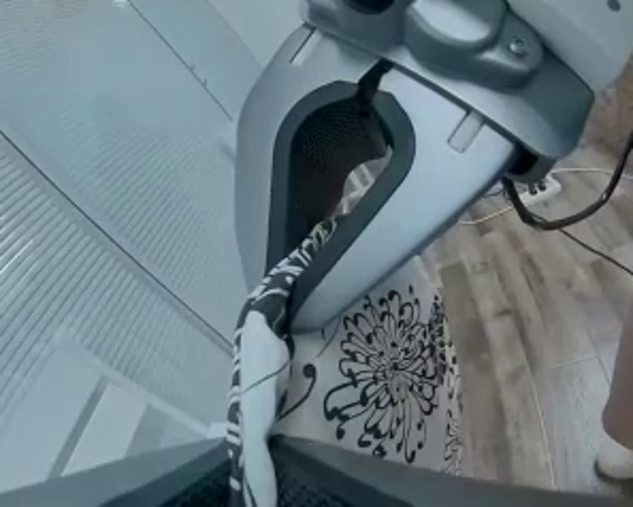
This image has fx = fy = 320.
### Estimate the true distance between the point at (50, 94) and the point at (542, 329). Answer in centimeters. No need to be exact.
164 centimeters.

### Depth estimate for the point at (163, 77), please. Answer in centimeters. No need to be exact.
123 centimeters.

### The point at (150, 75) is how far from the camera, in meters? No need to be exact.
1.16 meters.

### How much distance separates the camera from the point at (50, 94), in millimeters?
711 millimeters.

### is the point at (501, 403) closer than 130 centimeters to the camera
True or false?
True.

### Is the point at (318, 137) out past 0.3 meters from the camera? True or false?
False.

